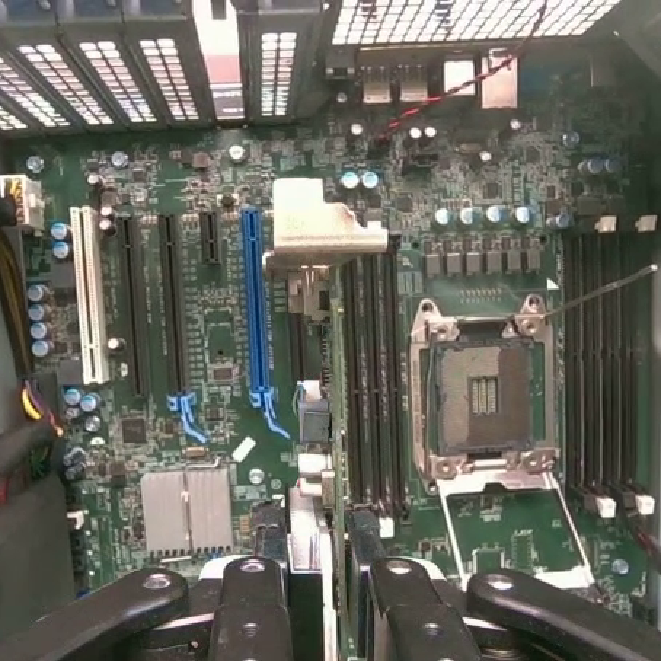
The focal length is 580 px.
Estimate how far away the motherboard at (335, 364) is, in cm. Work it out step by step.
Real size: about 30.6 cm
Opposite edges: (60, 386), (645, 340)
Size in the image = sqrt((645 - 60)^2 + (386 - 340)^2) = 587 px
Depth = focal length * real size / size in the image = 580 * 30.6 / 587 = 30.2 cm
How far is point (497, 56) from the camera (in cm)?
25.7
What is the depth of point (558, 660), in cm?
9.1
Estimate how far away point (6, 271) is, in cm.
26.9
